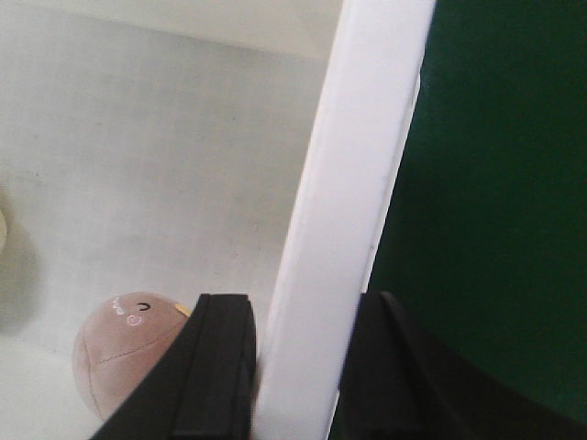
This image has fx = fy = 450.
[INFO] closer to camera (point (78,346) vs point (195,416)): point (195,416)
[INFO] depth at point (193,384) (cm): 8.0
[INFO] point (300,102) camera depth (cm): 31.5
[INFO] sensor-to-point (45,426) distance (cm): 30.5
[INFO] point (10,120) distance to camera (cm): 36.0
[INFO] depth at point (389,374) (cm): 8.6
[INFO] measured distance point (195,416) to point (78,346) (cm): 28.4
